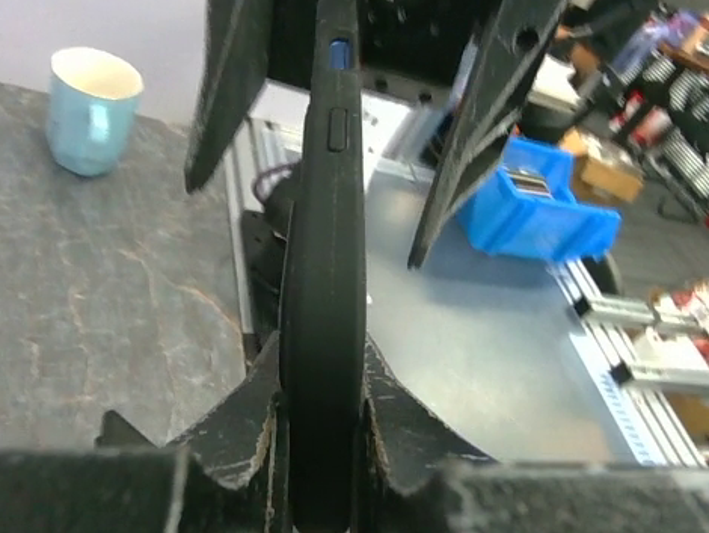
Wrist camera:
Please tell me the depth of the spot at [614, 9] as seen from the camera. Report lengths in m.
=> Maybe 1.184 m.
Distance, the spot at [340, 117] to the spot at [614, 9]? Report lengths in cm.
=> ~127.4 cm
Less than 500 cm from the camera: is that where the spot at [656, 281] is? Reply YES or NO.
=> YES
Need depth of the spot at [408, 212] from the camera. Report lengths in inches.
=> About 33.5 in.
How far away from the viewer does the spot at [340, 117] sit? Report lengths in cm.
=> About 12.4 cm from the camera.
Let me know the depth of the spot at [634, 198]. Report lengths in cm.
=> The depth is 363.5 cm.
